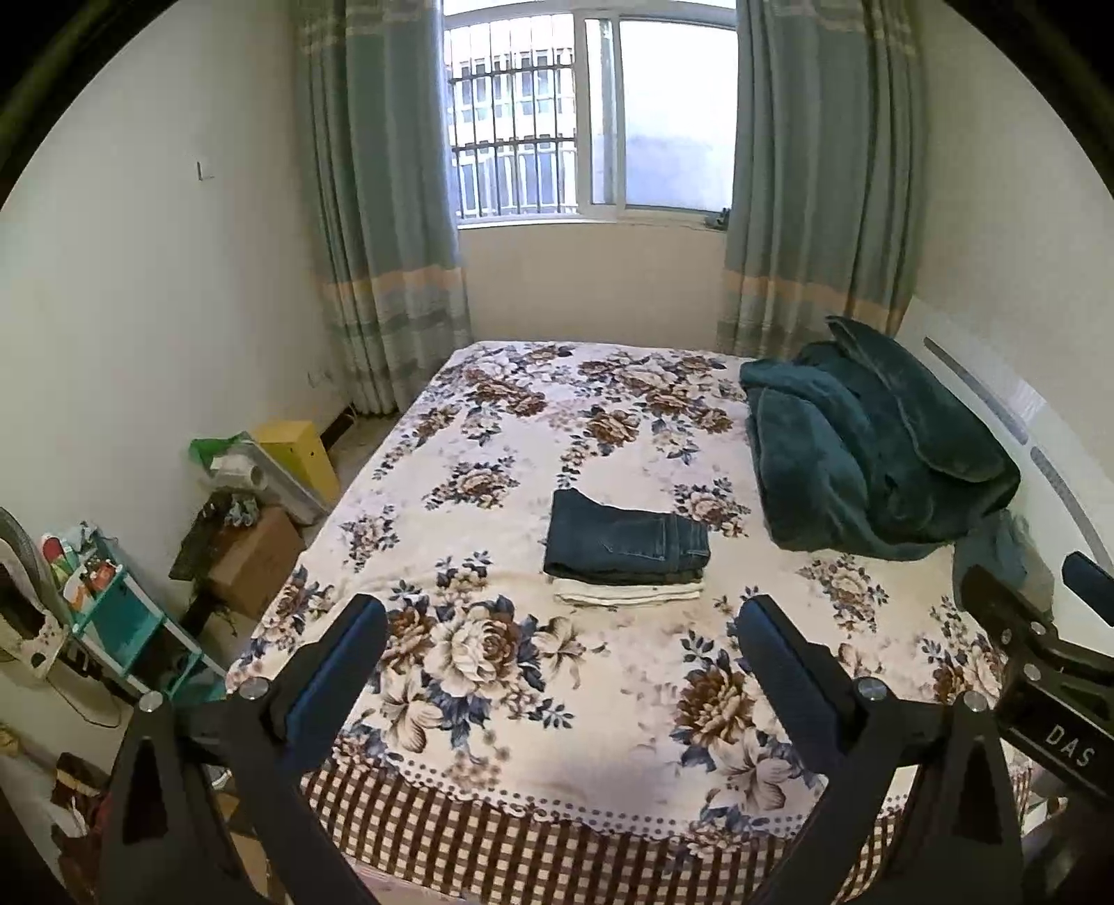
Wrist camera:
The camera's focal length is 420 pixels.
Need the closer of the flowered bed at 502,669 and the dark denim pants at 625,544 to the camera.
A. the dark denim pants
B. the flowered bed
B

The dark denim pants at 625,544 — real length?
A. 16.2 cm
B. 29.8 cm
B

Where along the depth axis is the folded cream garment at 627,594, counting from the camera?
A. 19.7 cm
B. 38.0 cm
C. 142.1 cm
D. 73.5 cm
D

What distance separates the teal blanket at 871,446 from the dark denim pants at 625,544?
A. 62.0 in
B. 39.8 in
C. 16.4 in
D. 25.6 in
D

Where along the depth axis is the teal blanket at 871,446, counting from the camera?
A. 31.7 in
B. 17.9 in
A

